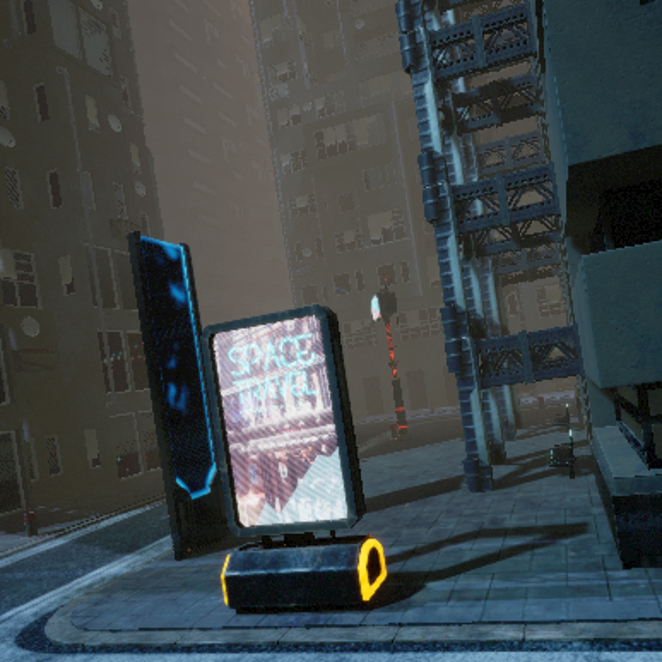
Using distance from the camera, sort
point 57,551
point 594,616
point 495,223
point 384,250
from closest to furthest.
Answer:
point 594,616 → point 495,223 → point 57,551 → point 384,250

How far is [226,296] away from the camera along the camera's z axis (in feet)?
186

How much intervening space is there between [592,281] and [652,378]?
1.25m

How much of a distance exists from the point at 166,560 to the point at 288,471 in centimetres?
823

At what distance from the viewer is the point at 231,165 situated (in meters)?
62.2

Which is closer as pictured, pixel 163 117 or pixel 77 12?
pixel 77 12

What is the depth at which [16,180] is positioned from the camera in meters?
20.6

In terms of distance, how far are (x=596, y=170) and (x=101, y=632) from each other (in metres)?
8.01

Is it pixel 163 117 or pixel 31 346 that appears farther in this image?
pixel 163 117

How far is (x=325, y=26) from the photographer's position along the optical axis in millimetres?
41157

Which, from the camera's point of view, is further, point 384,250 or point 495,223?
point 384,250

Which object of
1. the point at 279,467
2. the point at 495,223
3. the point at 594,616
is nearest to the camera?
the point at 594,616

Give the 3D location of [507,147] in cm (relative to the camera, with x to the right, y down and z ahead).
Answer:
(527, -535, 1599)

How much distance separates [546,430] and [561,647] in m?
13.1

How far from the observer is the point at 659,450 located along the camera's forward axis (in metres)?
5.70

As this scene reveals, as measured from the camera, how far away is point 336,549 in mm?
6037

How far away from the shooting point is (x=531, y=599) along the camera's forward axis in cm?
520

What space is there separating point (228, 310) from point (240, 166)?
18325mm

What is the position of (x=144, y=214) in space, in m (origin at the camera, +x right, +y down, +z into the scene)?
(-7.95, -4.98, 26.12)

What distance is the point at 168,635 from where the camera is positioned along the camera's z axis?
20.5ft

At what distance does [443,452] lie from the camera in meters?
15.6

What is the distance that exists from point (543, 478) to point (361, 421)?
21989 mm

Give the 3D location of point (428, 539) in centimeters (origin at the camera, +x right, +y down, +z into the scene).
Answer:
(147, 311, 777)
